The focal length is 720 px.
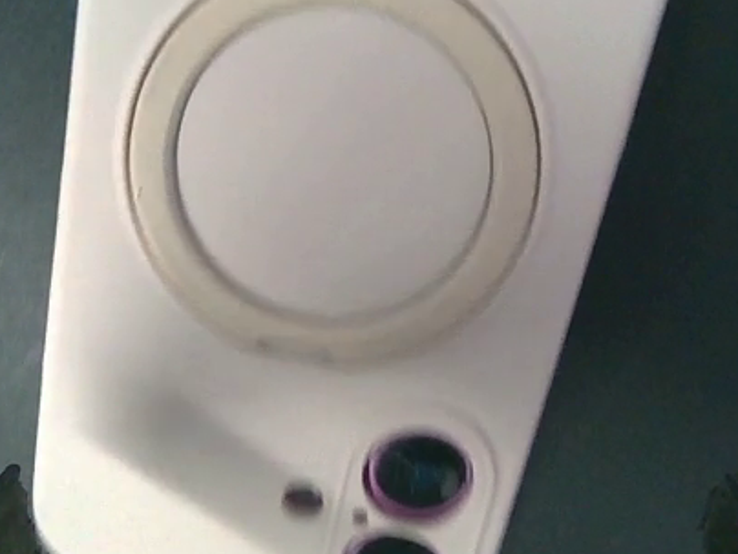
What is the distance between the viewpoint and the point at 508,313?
0.335 ft

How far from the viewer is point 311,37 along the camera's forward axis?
0.305 feet

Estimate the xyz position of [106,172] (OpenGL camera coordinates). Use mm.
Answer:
(-37, 15, -99)

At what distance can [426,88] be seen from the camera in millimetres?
94

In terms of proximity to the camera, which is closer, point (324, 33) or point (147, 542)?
point (324, 33)

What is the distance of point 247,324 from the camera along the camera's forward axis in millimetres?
104

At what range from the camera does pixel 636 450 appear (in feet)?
0.393

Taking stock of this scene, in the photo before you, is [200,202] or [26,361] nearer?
[200,202]

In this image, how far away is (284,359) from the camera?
105mm

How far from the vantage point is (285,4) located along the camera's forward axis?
9.2 cm

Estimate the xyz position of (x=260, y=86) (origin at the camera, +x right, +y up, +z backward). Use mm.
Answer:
(-15, 25, -95)

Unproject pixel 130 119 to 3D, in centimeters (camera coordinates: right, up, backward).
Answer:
(-3.3, 2.2, -9.7)

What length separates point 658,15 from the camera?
9.2 cm

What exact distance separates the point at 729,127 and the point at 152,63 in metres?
0.083

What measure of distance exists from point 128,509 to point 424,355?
0.054 m

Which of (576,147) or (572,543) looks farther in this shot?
(572,543)

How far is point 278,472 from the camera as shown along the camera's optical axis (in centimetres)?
11.0

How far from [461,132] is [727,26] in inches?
1.63

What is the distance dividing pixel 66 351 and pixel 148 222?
0.025 meters

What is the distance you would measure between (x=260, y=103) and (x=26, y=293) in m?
0.054
